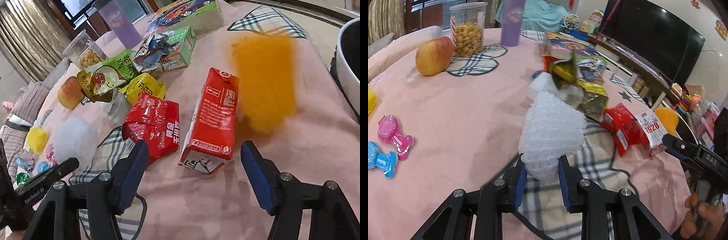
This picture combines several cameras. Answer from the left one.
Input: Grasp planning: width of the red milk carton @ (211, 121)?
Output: 3.5 centimetres
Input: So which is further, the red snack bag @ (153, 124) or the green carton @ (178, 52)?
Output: the green carton
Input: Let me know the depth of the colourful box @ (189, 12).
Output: 33.6 centimetres
